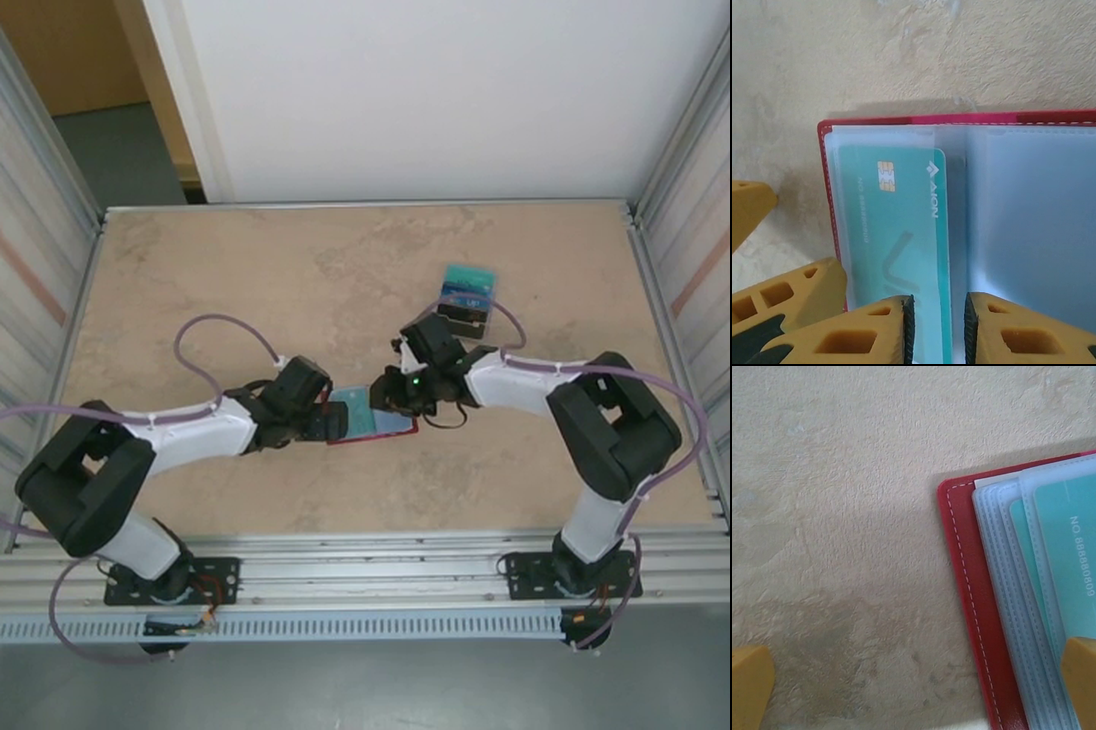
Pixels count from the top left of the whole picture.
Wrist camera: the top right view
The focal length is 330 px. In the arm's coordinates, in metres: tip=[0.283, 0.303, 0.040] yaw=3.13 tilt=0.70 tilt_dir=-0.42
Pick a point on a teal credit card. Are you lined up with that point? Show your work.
Teal credit card: pixel (899, 259)
Going straight down, the gripper lands at: (981, 279)
Offset right in the image ≈ -0.032 m
Offset up in the image ≈ 0.002 m
Image right, in the arm's axes = (cos(yaw), sin(yaw)) = (cos(3.13), sin(3.13)) = (-1.000, 0.012)
Image up, in the arm's axes = (-sin(yaw), cos(yaw)) = (-0.012, -1.000)
Move = offset right * image right + offset up * image up = -0.032 * (-1.000, 0.012) + 0.002 * (-0.012, -1.000) = (0.032, -0.002) m
Target = tip + move = (0.283, 0.303) + (0.032, -0.002) = (0.315, 0.301) m
Distance to move = sqrt(0.032^2 + (-0.002)^2) = 0.032 m
Lined up (within 0.02 m)? 0.032 >= 0.02, so no
